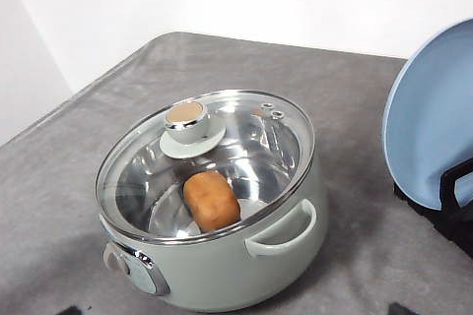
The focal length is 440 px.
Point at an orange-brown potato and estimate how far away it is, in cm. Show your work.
Position in the image: (210, 198)
Edge pixels: (190, 209), (232, 190)
Apparent size = sqrt((232 - 190)^2 + (209 - 190)^2) = 46 px
Actual size ≈ 5.0 cm
Distance from the camera = focal length * actual size / apparent size = 440 * 5.0 / 46 = 47.8 cm
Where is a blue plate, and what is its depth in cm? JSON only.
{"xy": [466, 94], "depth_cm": 47.9}
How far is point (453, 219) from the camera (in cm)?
47.9
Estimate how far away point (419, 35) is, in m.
0.73
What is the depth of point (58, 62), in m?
1.55
